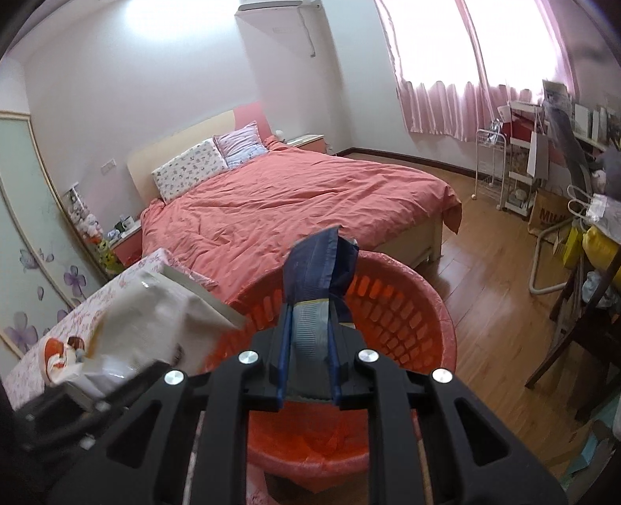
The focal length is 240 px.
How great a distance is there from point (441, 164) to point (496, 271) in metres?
1.50

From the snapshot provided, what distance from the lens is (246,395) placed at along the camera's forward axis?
63mm

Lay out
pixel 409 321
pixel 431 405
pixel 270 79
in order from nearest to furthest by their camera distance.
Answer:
pixel 431 405 → pixel 409 321 → pixel 270 79

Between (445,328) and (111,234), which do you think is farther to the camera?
(111,234)

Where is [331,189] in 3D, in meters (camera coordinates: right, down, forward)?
(0.098, -0.299, 1.121)

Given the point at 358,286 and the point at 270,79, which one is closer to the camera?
the point at 358,286

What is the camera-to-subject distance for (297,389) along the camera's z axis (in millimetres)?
98

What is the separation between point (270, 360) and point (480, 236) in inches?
62.70

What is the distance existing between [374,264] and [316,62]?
3.09 metres

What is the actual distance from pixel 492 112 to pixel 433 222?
4.116 feet

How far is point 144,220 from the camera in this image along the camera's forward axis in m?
1.72

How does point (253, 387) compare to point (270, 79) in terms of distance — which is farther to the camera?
point (270, 79)

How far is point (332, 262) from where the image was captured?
0.13 m

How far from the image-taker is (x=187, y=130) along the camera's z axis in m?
1.91

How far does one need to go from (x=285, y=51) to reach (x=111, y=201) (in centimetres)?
249.6

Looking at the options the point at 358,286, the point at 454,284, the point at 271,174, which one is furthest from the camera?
the point at 271,174

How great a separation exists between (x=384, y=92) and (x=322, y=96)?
807mm

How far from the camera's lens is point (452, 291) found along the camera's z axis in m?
1.03

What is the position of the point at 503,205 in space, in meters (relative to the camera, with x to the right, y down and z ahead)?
(1.431, -0.351, 1.350)

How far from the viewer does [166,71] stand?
156.6 centimetres

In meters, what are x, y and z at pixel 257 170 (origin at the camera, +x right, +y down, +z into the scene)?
(-0.407, -0.634, 1.780)

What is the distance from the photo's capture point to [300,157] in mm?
1740

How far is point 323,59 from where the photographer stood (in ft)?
7.63
